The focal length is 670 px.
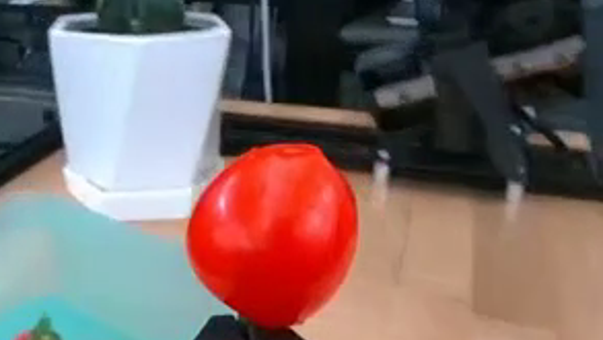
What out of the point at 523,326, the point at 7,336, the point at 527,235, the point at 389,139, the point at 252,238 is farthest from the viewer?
the point at 389,139

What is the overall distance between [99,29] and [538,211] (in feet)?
1.235

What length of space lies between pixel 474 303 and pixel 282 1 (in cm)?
62.0

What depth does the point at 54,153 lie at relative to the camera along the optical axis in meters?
0.634

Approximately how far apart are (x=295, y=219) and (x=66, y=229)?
1.037 feet

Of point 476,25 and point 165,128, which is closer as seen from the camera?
point 476,25

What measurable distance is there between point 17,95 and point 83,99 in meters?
3.460

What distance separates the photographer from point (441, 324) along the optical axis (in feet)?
1.351

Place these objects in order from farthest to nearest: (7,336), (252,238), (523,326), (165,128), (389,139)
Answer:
(389,139)
(165,128)
(523,326)
(7,336)
(252,238)

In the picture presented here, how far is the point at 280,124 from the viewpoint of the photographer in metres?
0.693

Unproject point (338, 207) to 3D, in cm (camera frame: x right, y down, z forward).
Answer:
(0.5, 0.6, 10.3)

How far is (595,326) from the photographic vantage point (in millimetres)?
424

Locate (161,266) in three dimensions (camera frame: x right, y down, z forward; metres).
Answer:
(-0.076, 0.053, 0.354)

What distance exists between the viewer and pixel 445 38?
389 mm

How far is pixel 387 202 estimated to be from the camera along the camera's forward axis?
57.2cm

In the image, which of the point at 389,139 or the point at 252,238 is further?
the point at 389,139

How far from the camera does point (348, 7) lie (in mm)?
942

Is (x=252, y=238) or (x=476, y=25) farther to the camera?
(x=476, y=25)

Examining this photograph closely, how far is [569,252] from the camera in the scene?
51.1 cm

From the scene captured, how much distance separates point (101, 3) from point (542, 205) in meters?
0.387

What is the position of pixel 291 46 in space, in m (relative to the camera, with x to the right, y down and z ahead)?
(-0.020, -0.173, 0.975)

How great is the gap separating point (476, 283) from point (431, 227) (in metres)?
0.081

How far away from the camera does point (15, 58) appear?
353.1 cm
